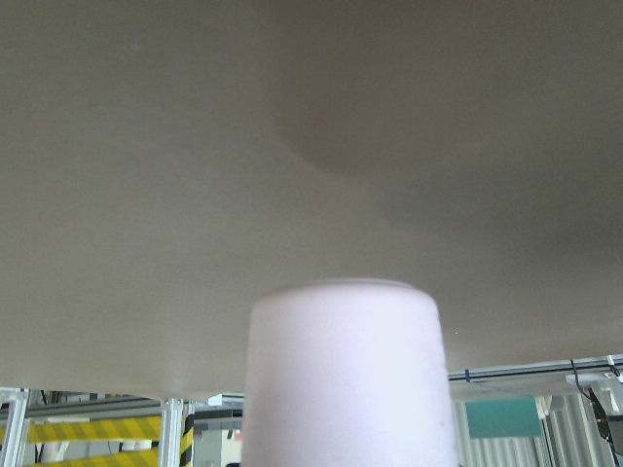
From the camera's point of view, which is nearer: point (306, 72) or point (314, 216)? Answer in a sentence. Out of point (306, 72) and point (314, 216), closest to the camera is point (306, 72).
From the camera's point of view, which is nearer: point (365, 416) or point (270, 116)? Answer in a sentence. Out of point (365, 416) and point (270, 116), closest to the camera is point (365, 416).
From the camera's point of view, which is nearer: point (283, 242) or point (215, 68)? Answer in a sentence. Out of point (283, 242) and point (215, 68), closest to the camera is point (215, 68).
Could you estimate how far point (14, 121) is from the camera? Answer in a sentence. The camera is separated from point (14, 121) by 0.131 m.
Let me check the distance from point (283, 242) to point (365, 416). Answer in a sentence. Point (283, 242) and point (365, 416) sit about 0.143 m from each other.
